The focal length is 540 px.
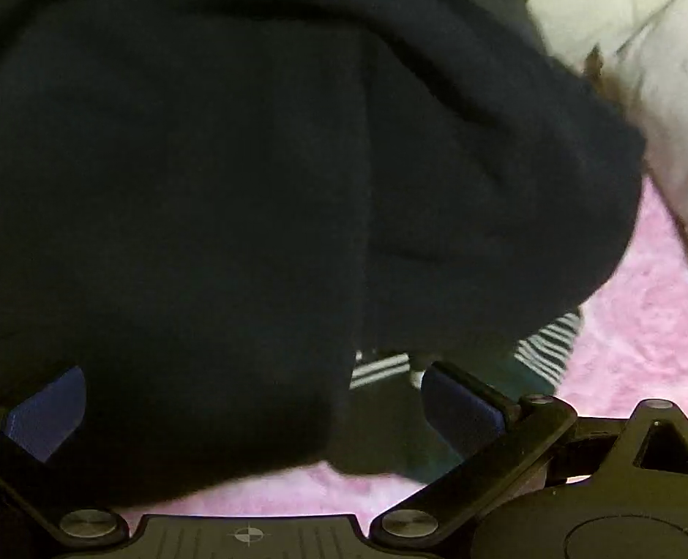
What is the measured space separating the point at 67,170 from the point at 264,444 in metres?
0.153

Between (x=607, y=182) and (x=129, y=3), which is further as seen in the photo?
(x=607, y=182)

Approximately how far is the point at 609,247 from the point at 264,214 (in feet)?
0.761

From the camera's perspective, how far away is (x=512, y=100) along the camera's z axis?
0.255 metres

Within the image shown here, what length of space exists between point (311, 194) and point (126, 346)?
0.104m

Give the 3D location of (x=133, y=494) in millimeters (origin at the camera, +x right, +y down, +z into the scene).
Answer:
(-96, 106, 236)

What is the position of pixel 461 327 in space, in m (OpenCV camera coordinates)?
(0.065, 0.027, 0.298)

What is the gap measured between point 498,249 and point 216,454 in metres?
0.175

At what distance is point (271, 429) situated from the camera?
242mm

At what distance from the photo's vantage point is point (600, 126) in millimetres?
304

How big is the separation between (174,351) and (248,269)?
0.159 ft

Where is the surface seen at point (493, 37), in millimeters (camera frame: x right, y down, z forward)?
(77, -113, 241)

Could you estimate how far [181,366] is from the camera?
0.229 meters

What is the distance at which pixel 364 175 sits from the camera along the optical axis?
9.06 inches

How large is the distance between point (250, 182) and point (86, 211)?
0.074 meters

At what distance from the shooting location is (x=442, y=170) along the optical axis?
0.256 metres

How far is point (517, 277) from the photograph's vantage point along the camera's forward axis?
0.301 meters

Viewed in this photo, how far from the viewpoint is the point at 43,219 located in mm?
222

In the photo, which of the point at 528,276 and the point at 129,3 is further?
the point at 528,276

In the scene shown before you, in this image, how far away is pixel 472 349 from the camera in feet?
1.012
